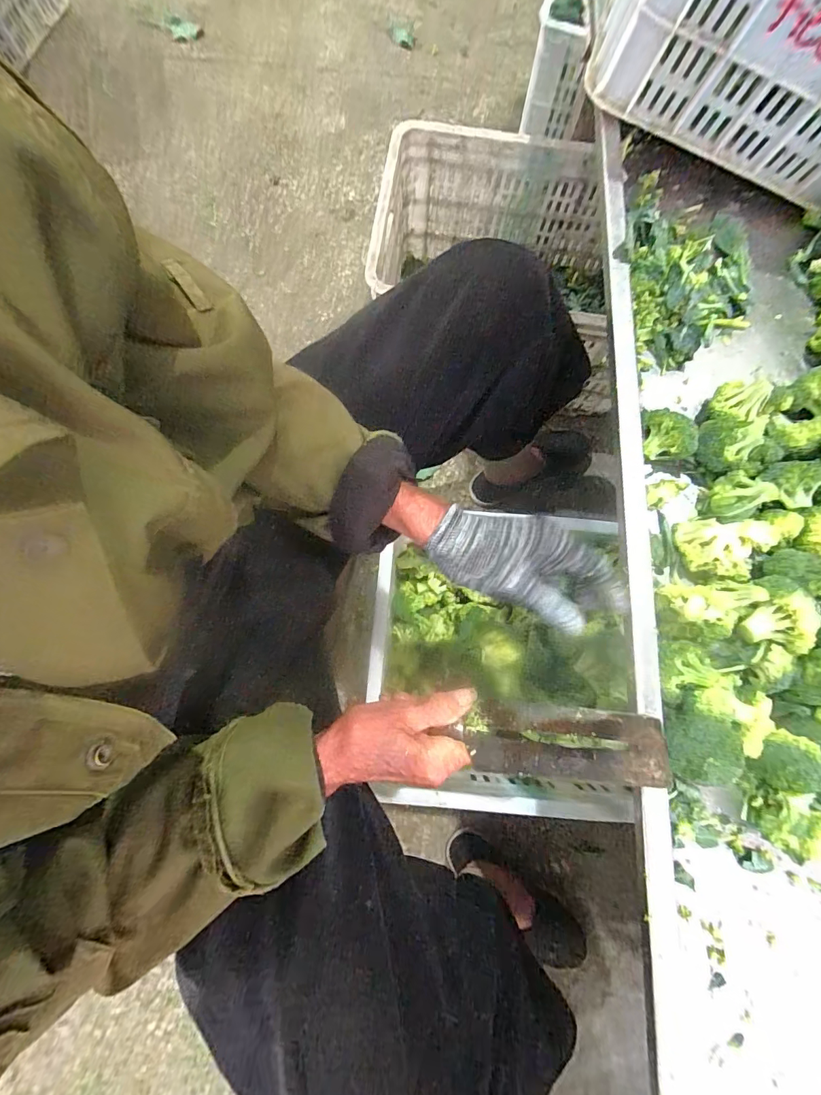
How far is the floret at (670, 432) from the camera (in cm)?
42.8
